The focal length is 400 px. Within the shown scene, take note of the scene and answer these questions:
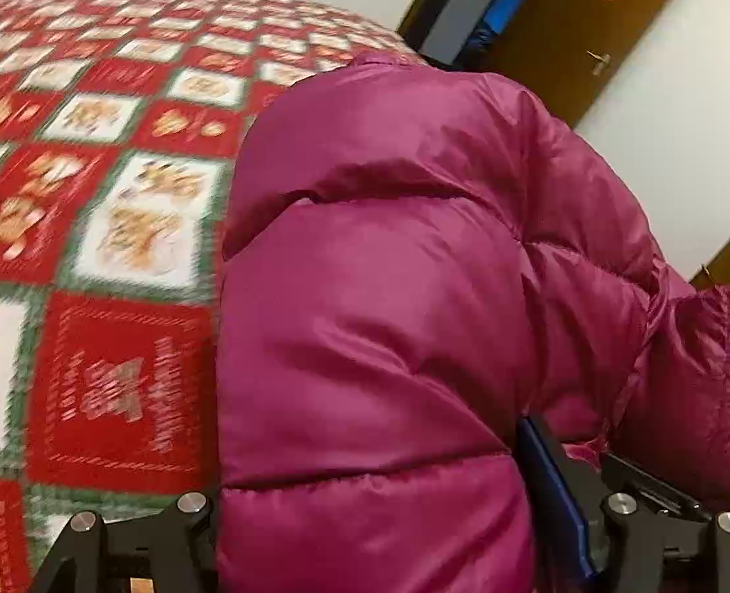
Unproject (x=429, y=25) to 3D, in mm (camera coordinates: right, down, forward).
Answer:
(579, -2735, 3364)

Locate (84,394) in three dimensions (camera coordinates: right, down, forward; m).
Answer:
(-0.123, 0.040, 0.140)

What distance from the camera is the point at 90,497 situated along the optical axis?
4.53 inches

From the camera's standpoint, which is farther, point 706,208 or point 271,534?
point 706,208

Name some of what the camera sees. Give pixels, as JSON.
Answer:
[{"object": "red-and-white checked patchwork bedspread", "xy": [40, 232]}]

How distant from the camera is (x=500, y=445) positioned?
0.282 ft

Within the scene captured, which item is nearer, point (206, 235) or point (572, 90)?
point (206, 235)

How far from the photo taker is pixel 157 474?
0.440 feet

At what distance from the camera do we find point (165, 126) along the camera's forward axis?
0.29 metres

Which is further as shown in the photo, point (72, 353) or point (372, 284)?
point (72, 353)

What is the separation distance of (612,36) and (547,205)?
7.791 feet

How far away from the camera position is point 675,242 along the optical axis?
1436mm

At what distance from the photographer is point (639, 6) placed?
1.35m

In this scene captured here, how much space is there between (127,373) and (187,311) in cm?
4.7

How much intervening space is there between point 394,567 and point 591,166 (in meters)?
0.14

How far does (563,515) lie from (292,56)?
0.63 metres

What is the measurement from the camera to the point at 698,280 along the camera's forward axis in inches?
36.51

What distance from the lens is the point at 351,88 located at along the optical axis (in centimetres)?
12.0
